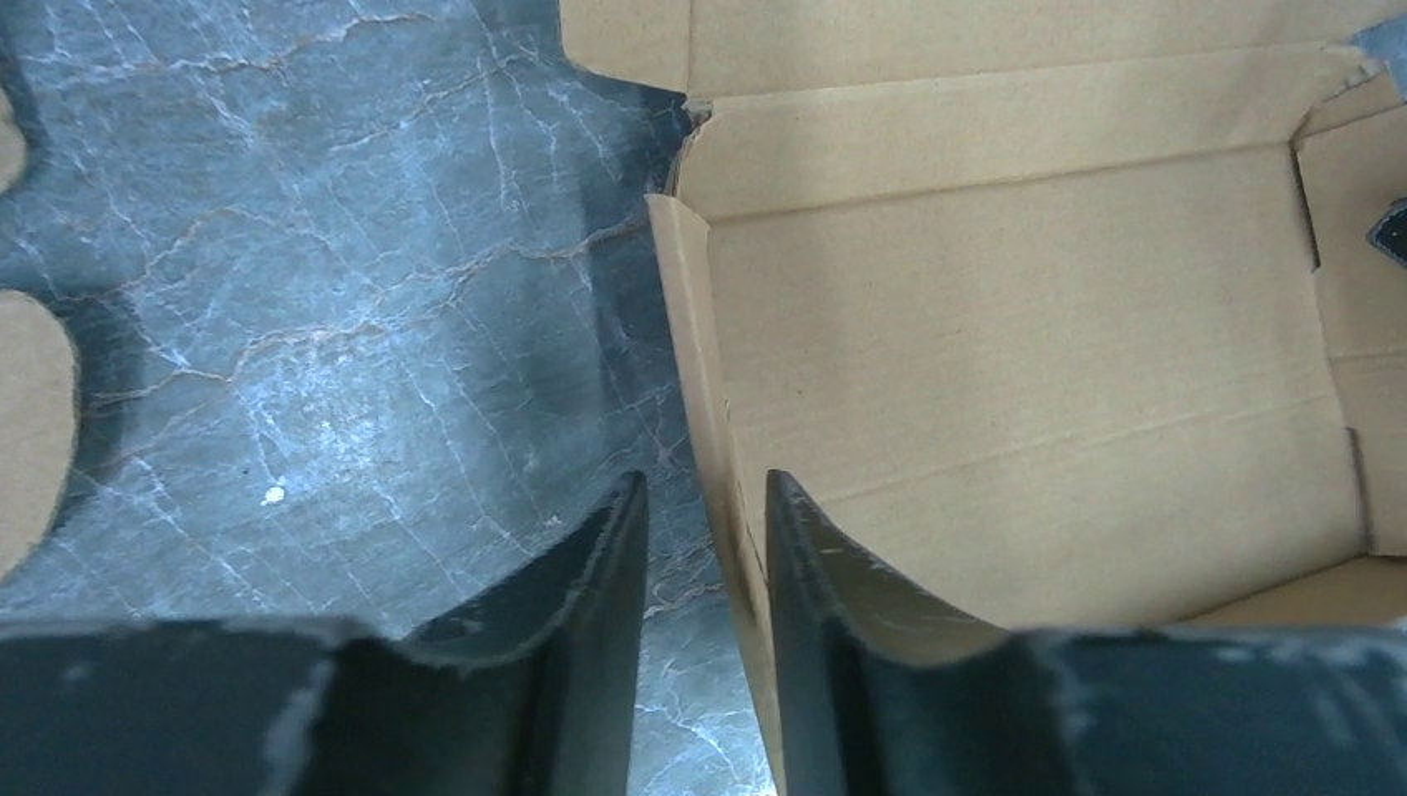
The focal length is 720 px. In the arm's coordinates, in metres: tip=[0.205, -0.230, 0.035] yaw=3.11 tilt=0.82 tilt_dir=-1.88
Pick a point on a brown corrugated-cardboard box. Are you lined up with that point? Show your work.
Brown corrugated-cardboard box: pixel (1027, 319)
Spot straight below the gripper: (705, 489)
Error right in the image ~ 0.095 m
Error up in the image ~ 0.035 m
Image right, in the arm's axes = (cos(yaw), sin(yaw)) = (cos(3.11), sin(3.11)) = (-1.000, 0.032)
Image up, in the arm's axes = (-sin(yaw), cos(yaw)) = (-0.032, -1.000)
Move = error right * image right + error up * image up = 0.095 * (-1.000, 0.032) + 0.035 * (-0.032, -1.000) = (-0.096, -0.032) m
Target = tip + move = (0.205, -0.230) + (-0.096, -0.032) = (0.109, -0.262) m
Distance to move = sqrt((-0.096)**2 + (-0.032)**2) = 0.101 m
Lined up (within 0.02 m)? 0.101 >= 0.02, so no
